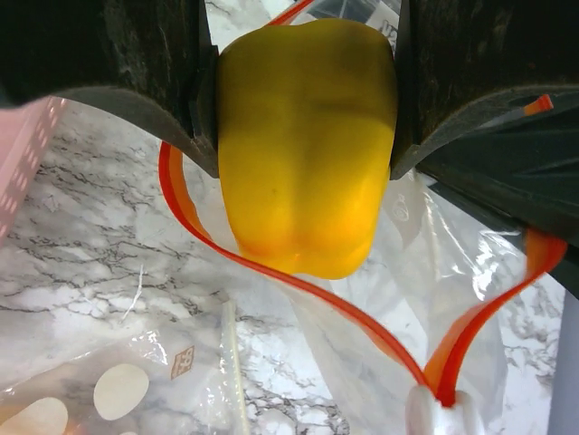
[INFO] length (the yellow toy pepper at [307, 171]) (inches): 3.4
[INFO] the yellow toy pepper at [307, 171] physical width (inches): 2.2
